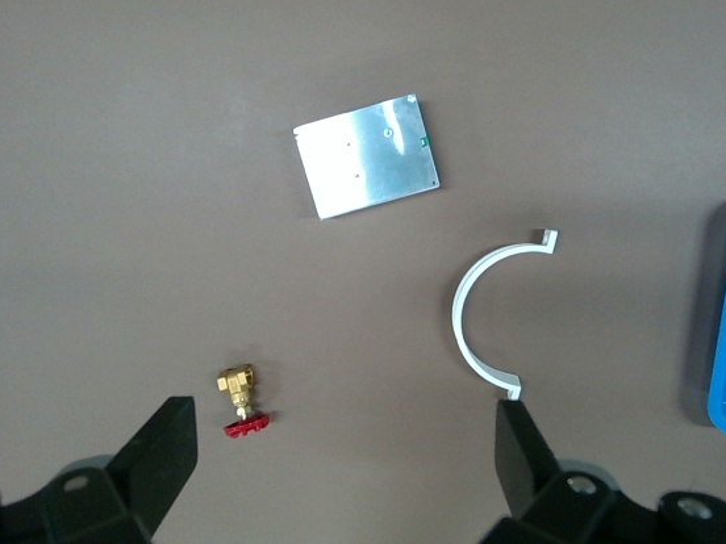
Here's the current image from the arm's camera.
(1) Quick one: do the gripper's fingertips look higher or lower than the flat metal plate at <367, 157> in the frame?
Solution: Lower
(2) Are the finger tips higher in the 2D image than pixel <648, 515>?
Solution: Yes
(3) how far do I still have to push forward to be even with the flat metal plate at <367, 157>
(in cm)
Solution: 37.3
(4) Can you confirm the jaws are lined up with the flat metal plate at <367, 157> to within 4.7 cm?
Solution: No
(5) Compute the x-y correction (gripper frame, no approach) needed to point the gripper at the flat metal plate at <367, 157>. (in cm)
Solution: left 0.1, up 11.0
